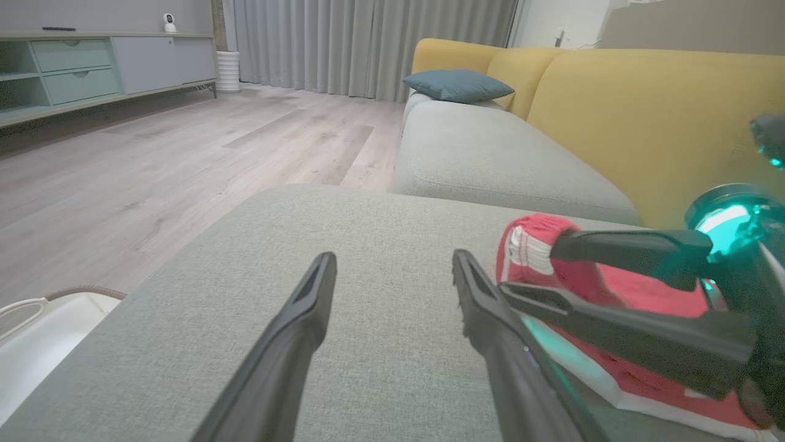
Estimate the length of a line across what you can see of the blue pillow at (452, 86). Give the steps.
Actual size ≈ 56.4 cm
Edge pixels: (409, 86), (508, 86)
Size in pixels = 508 - 409 = 99 px
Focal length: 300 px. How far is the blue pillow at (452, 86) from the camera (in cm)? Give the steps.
Distance from the camera = focal length × actual size / size in pixels = 300 × 56.4 / 99 = 170.9 cm
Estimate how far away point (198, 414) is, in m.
0.185
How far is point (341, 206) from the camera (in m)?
0.428
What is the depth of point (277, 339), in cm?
7.0
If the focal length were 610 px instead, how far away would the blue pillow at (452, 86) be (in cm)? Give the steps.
Distance from the camera = focal length × actual size / size in pixels = 610 × 56.4 / 99 = 347.5 cm
